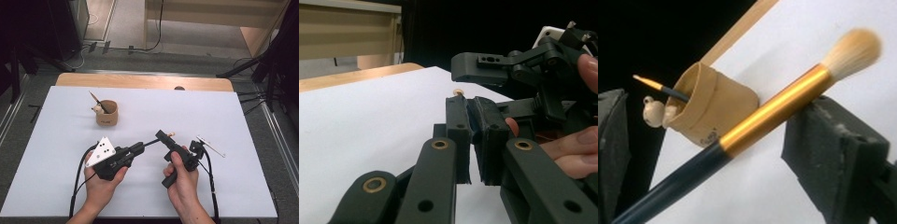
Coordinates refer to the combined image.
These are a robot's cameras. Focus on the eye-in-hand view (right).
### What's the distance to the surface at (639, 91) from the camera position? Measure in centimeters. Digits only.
126.0

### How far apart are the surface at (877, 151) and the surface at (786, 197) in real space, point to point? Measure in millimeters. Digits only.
177

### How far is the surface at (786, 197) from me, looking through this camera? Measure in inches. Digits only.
9.8

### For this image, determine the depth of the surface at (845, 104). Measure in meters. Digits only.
0.244

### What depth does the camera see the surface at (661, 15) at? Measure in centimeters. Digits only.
136.2

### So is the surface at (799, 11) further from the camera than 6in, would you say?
yes

